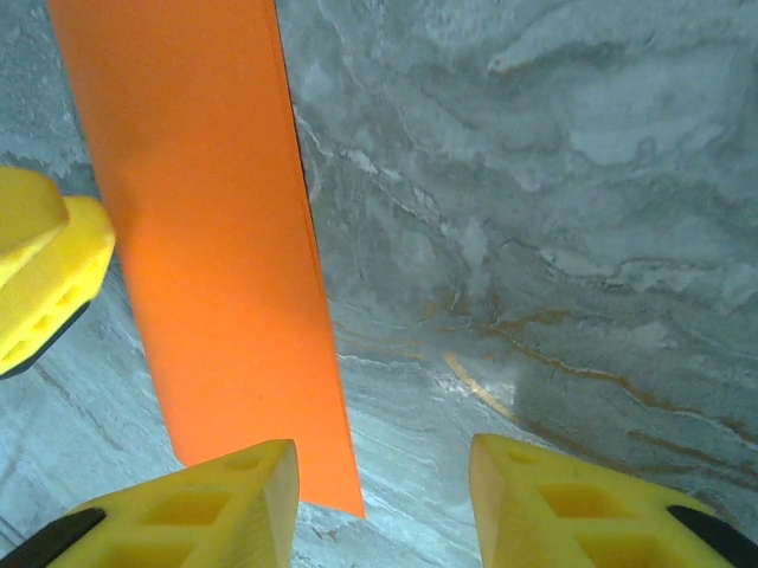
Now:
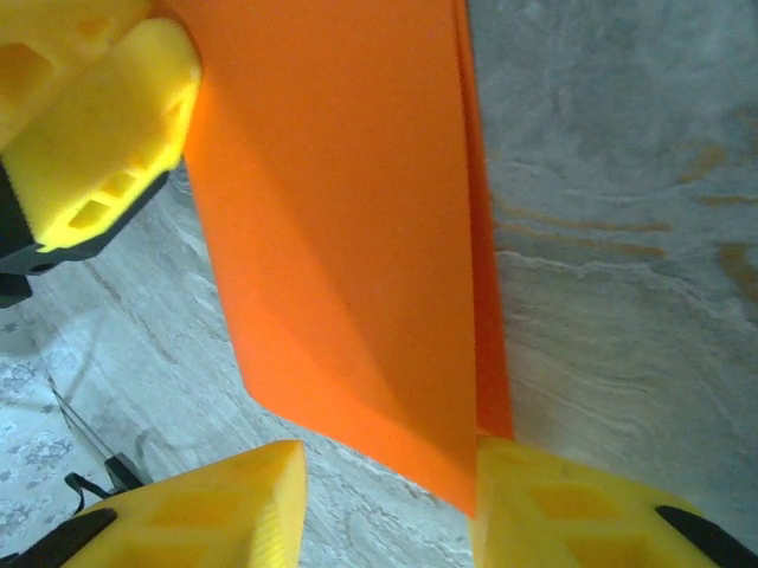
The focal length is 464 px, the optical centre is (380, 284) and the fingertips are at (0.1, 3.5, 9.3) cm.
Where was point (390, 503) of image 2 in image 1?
[303, 547]
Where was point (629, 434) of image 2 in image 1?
[430, 465]
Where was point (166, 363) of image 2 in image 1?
[112, 451]
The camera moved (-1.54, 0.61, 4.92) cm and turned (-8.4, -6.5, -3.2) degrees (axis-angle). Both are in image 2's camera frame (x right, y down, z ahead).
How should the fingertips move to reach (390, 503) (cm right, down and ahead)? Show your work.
Match in image 1: (303, 547)
Lens distortion: small
Corrected for the turn = (303, 547) rotated by (8.4, 6.5, 3.2) degrees = (348, 458)
Disparity in y = 458 − 503 = -45 px
Pixels from centre = 458 − 284 = 174 px
Depth = (focal length × move down − pixels from centre × move ahead) ÷ disparity = (464 × 0.61 − 174 × 4.92) ÷ (-45) = (283.04 − 856.08) ÷ (-45) = -573.04 ÷ (-45) = 12.7 cm
Right of the camera = (x − centre x) × depth ÷ focal length = (390 − 380) × 12.7 ÷ 464 = 0.3 cm
Down from the camera = (y − centre y) × depth ÷ focal length = (503 − 284) × 12.7 ÷ 464 = 6.0 cm
From the fingertips = (right, down, depth) − fingertips = (0.3, 6.0, 12.7) − (0.1, 3.5, 9.3) = (0.2, 2.5, 3.4) cm
Between the fingers? no
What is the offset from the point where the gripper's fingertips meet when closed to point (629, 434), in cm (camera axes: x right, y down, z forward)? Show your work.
Match in image 1: (430, 465)
Lens distortion: small
Corrected for the turn = (430, 465) rotated by (8.4, 6.5, 3.2) degrees = (473, 397)
Disparity in x = 473 − 629 = -156 px
Pixels from centre = 473 − 380 = 93 px
Depth = (focal length × move right − pixels from centre × move ahead) ÷ disparity = (464 × (-1.54) − 93 × 4.92) ÷ (-156) = (-714.56 − 457.56) ÷ (-156) = -1172.12 ÷ (-156) = 7.5 cm
Right of the camera = (x − centre x) × depth ÷ focal length = (629 − 380) × 7.5 ÷ 464 = 4.0 cm
Down from the camera = (y − centre y) × depth ÷ focal length = (434 − 284) × 7.5 ÷ 464 = 2.4 cm
From the fingertips = (right, down, depth) − fingertips = (4.0, 2.4, 7.5) − (0.1, 3.5, 9.3) = (3.9, -1.1, -1.8) cm
Between the fingers? maybe
